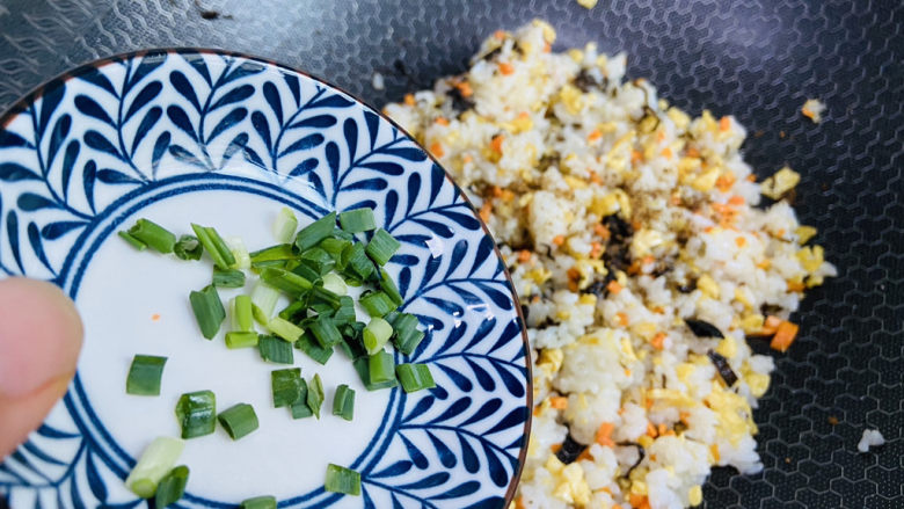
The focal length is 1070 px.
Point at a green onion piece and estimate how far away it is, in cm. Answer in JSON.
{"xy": [154, 466], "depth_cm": 23.1}
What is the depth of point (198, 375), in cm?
24.3
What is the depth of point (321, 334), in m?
0.252
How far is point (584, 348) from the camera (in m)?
0.306
